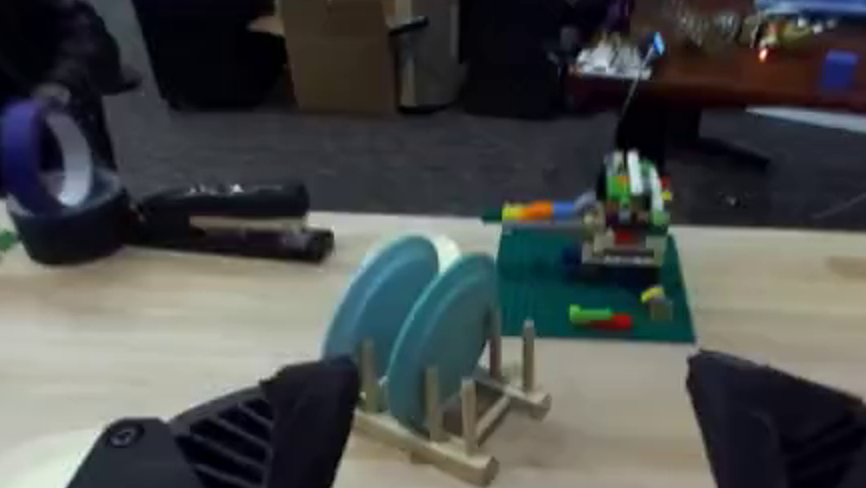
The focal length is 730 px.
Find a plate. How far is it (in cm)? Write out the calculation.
Position in the image: (445, 329)
Edges: (402, 420), (485, 254)
Span in pixels = √((485 - 402)² + (420 - 254)²) = 186 px
True span ≈ 11.0 cm
Depth = focal length · true span / span in pixels = 730 · 11.0 / 186 = 43.2 cm
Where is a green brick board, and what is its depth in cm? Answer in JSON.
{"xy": [543, 289], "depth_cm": 60.7}
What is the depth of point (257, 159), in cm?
289.7
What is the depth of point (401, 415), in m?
0.433
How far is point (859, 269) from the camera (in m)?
0.641
